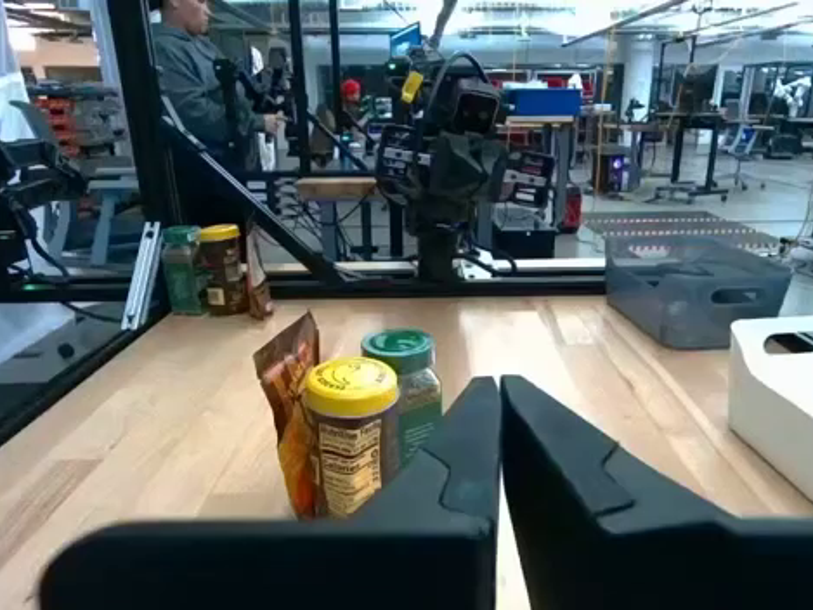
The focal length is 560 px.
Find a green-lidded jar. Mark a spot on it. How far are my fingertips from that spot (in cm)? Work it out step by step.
Where the fingertips would meet: pixel (489, 403), depth ≈ 10.9 cm
Green-lidded jar: pixel (184, 276), depth ≈ 68.8 cm
Ahead = object depth − fingertip depth = 68.8 − 10.9 = 57.9 cm
Right of the fingertips ≈ -32.0 cm
Down from the fingertips ≈ -5.8 cm
Total distance = √(ahead² + right² + down²) = √(57.9² + (-32.0)² + (-5.8)²) = 66.4 cm
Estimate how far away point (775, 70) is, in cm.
461.0
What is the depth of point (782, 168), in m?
4.965
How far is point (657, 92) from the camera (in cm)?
487.9
